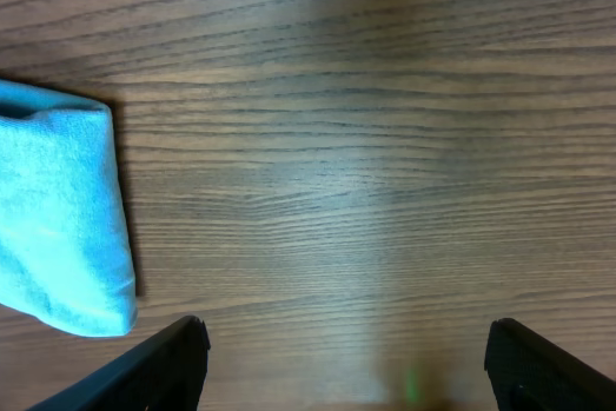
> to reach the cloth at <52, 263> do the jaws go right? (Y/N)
N
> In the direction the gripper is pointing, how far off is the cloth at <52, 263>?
~103 millimetres
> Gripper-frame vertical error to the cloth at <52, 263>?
49 millimetres down
